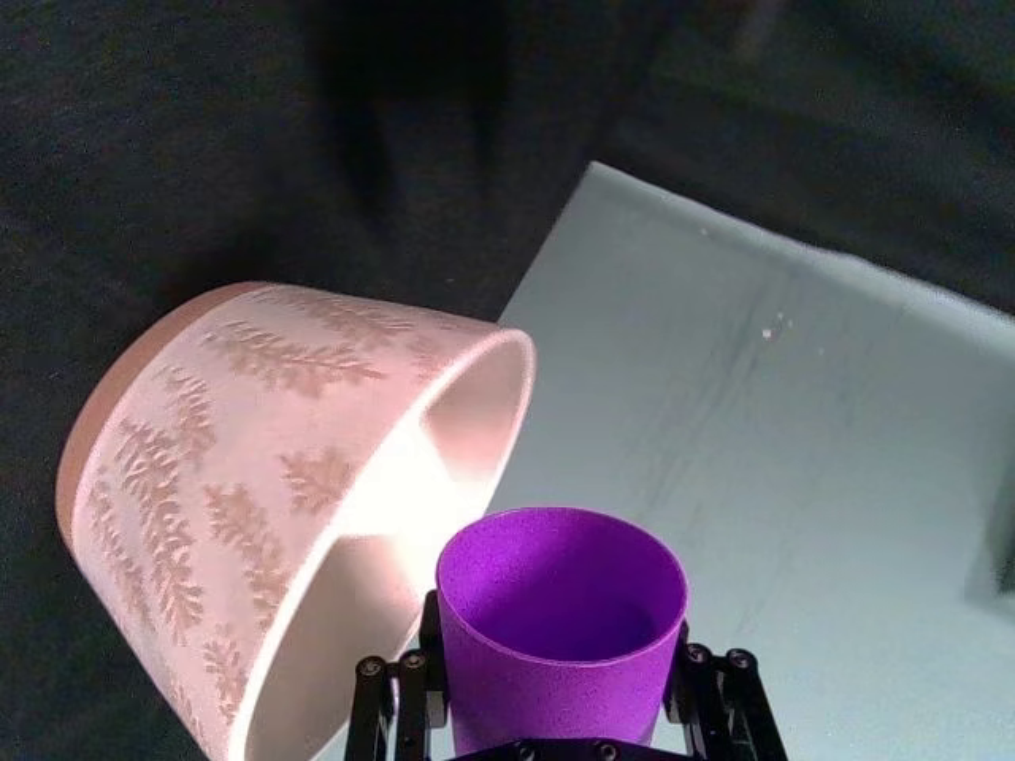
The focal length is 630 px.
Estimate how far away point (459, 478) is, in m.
0.233
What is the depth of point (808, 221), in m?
0.661
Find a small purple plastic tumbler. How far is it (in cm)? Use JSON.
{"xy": [555, 633], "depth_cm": 16.1}
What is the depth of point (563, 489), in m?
0.668
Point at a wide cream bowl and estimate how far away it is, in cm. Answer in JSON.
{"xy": [208, 460], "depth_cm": 12.3}
